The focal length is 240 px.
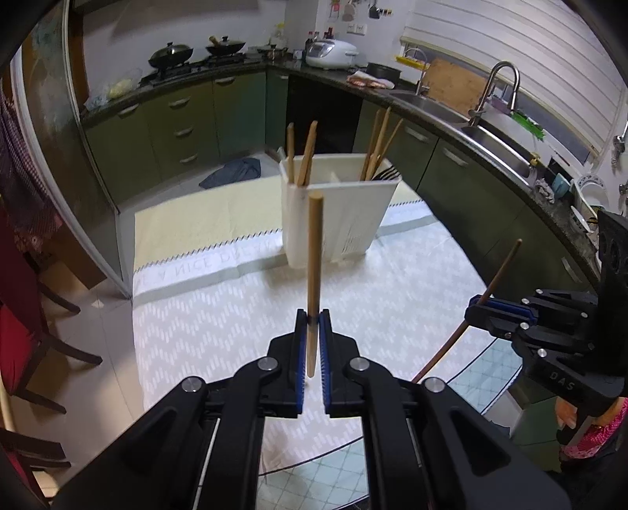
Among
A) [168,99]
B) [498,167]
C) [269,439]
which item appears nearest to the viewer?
[269,439]

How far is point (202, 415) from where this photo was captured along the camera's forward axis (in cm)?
6.0

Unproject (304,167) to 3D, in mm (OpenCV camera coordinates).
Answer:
(-6, -87, 219)

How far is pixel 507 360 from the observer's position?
295mm

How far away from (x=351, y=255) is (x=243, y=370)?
0.33m

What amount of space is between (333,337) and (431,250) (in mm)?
401

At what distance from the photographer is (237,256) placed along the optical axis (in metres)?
0.38

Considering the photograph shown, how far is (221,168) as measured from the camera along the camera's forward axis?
68.06 inches

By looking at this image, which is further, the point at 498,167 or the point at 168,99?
the point at 168,99

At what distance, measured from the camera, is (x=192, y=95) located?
3.704ft

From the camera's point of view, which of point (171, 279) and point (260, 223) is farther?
point (260, 223)

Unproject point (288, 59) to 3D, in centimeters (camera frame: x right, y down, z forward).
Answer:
(-17.8, -154.7, 140.5)

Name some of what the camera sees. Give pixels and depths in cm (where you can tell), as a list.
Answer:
- white slotted utensil holder (338, 212): 29.0 cm
- sink (495, 133): 86.7 cm
- white patterned cloth (220, 322): 30.9 cm
- light wooden chopstick (314, 251)

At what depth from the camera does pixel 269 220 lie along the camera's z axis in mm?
430

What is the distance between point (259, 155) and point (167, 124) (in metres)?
0.86

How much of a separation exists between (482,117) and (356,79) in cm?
72.4

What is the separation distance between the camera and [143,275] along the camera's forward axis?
334 mm

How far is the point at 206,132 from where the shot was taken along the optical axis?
1.41 m
